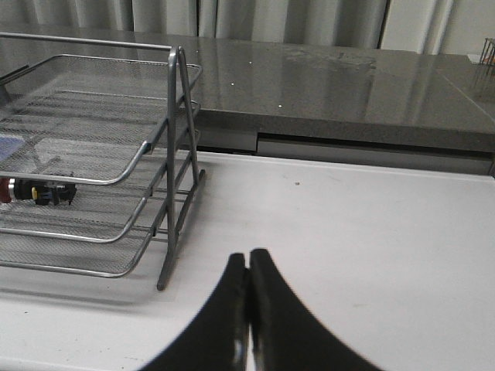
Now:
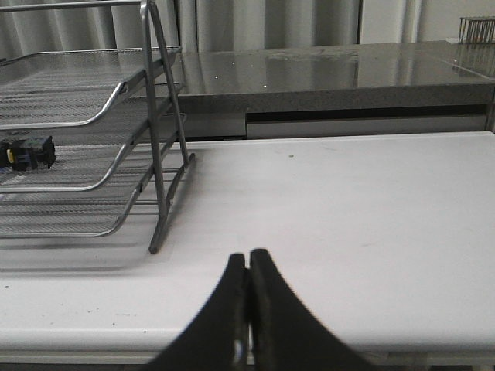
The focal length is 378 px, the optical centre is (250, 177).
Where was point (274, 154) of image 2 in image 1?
[281, 177]
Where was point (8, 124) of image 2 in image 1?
[36, 174]
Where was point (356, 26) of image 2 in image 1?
[379, 31]
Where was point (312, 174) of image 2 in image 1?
[315, 208]
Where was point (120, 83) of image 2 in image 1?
[143, 140]
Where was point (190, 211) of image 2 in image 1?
[197, 241]
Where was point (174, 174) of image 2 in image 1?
[184, 196]
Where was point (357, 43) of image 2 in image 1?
[378, 47]
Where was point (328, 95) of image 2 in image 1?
[340, 126]
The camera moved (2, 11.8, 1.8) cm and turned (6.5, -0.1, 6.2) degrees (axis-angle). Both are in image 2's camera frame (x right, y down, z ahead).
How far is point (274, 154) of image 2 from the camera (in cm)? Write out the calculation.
Match in image 1: (281, 177)
Lens distortion: small
Corrected for the turn = (281, 177) rotated by (-6.5, 0.1, -6.2) degrees = (284, 217)
Shift in y = 217 − 154 = 63 px
Pixels from centre = 217 − 177 = 40 px
Depth = (focal length × move down − pixels from centre × move ahead) / shift = (378 × 11.8 − 40 × 1.8) / 63 = (4460.4 − 72) / 63 = 4388.4 / 63 = 69.7 cm
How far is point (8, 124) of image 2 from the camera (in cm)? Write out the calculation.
Match in image 1: (36, 174)
Lens distortion: small
Corrected for the turn = (36, 174) rotated by (-6.5, 0.1, -6.2) degrees = (38, 240)
Shift in y = 240 − 124 = 116 px
Pixels from centre = 240 − 177 = 63 px
Depth = (focal length × move down − pixels from centre × move ahead) / shift = (378 × 11.8 − 63 × 1.8) / 116 = (4460.4 − 113.4) / 116 = 4347 / 116 = 37.5 cm
